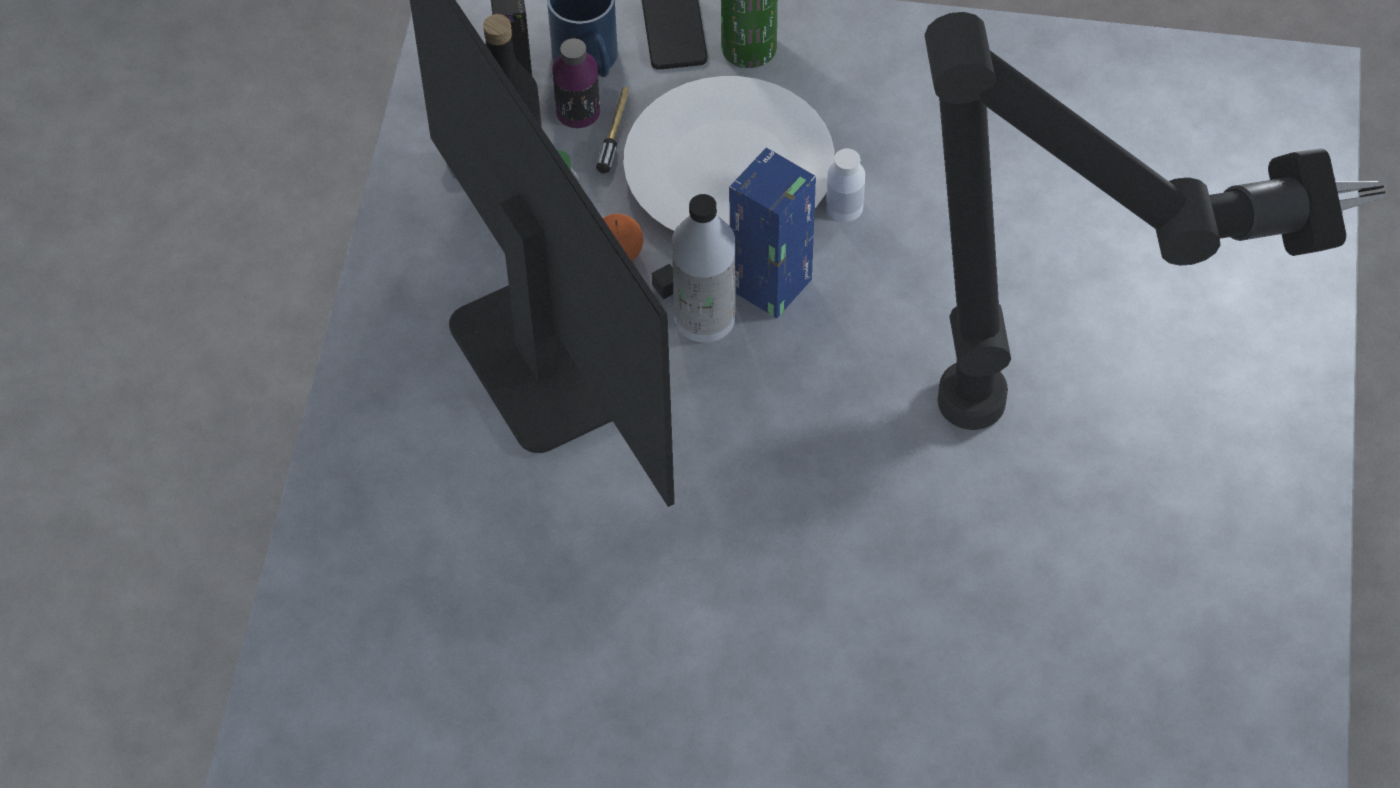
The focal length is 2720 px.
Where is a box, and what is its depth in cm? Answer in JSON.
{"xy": [772, 231], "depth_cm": 298.7}
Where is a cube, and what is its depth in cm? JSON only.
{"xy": [663, 281], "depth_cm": 312.0}
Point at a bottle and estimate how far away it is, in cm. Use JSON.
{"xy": [576, 85], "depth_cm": 320.8}
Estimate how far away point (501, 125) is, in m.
2.822
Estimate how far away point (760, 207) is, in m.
2.967
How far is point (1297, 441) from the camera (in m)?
3.021
